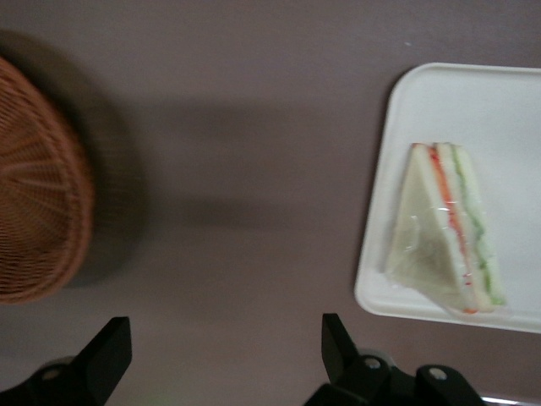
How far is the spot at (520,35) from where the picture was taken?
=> About 27.0 centimetres
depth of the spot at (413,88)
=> About 29.2 centimetres
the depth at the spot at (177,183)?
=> About 35.5 centimetres
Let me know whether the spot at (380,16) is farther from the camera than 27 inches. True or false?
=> False
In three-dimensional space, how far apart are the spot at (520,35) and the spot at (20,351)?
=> About 71.3 centimetres
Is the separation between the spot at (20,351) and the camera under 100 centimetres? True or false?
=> True
